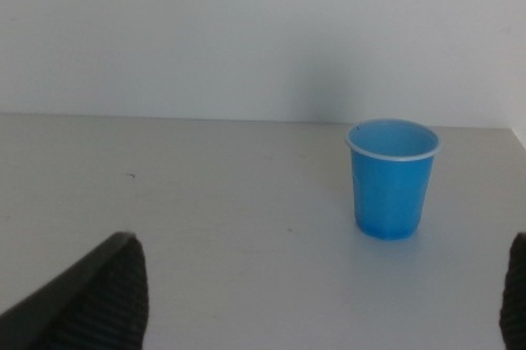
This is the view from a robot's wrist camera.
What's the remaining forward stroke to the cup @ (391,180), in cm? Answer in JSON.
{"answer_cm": 28.5}

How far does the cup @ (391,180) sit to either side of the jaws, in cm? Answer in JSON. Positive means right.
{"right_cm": 6.0}

